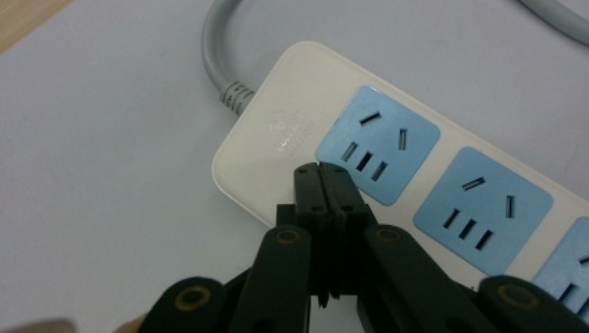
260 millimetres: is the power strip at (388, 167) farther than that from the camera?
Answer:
no
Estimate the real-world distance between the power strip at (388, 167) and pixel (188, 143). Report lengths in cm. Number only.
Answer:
10
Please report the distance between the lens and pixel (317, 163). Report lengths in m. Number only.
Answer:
0.11
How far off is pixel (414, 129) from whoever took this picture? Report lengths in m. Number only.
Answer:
0.11
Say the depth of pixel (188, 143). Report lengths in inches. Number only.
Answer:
6
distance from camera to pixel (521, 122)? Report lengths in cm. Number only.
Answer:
13
